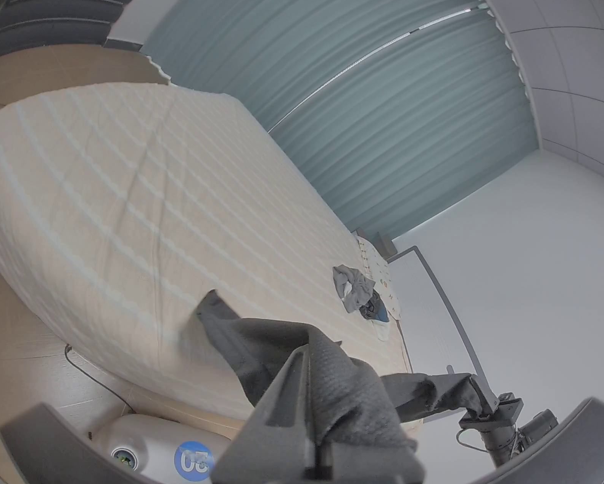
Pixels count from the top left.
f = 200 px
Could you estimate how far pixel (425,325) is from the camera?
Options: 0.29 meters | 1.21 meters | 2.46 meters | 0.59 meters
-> 1.21 meters
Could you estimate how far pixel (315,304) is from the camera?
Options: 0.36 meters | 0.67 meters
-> 0.67 meters
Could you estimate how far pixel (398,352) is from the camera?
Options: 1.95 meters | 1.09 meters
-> 1.09 meters
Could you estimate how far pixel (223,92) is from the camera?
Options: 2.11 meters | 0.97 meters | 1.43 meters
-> 1.43 meters
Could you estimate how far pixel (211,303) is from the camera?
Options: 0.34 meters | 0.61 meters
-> 0.34 meters
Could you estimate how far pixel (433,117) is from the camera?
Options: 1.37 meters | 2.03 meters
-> 1.37 meters
